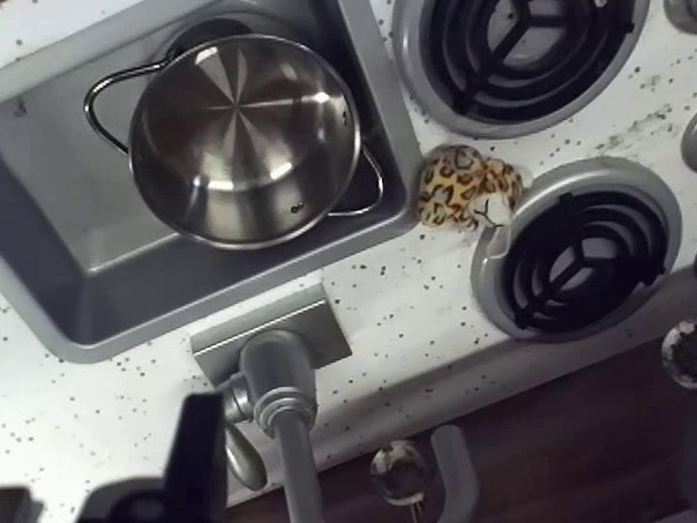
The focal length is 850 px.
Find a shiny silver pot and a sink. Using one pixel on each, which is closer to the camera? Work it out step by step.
Shiny silver pot: pixel (246, 139), depth ~ 48.9 cm
Sink: pixel (38, 189), depth ~ 53.9 cm
Compare the depths: 48.9 < 53.9
Answer: shiny silver pot
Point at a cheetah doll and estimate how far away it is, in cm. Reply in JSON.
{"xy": [458, 189], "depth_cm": 47.8}
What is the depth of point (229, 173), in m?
0.497
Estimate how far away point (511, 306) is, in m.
0.549
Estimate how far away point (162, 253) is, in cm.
55.6
